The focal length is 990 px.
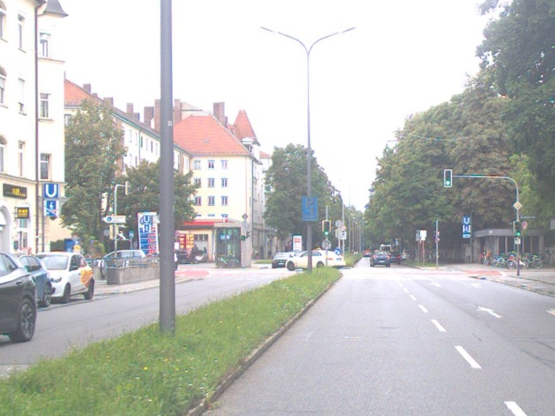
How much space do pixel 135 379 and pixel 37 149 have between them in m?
53.9

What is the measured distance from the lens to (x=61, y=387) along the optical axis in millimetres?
7664

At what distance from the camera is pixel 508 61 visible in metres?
32.3

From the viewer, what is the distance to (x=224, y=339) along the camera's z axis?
1245cm

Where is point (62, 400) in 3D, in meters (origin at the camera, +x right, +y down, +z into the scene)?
(-1.47, 1.26, 7.00)

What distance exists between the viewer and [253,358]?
42.6 ft

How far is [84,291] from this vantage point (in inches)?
1362

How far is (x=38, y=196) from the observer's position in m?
61.0

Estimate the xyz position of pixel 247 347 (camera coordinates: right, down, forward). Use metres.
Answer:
(-0.36, 1.65, 12.37)

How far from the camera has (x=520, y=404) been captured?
31.4 ft

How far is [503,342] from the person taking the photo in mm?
16131

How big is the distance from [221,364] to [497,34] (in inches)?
873

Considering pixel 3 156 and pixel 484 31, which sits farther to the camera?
pixel 3 156

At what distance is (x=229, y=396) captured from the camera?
1049 centimetres

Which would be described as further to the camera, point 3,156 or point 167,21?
point 3,156

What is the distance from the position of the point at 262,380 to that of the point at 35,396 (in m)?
4.66

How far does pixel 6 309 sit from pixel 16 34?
143 feet

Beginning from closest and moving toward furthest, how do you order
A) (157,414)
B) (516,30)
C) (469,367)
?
(157,414)
(469,367)
(516,30)

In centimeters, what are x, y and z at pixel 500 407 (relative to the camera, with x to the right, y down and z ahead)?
(216, 186, 941)

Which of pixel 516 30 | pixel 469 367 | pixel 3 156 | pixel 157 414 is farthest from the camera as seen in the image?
pixel 3 156

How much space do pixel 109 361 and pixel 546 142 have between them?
2721 cm

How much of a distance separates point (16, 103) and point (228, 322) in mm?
45212
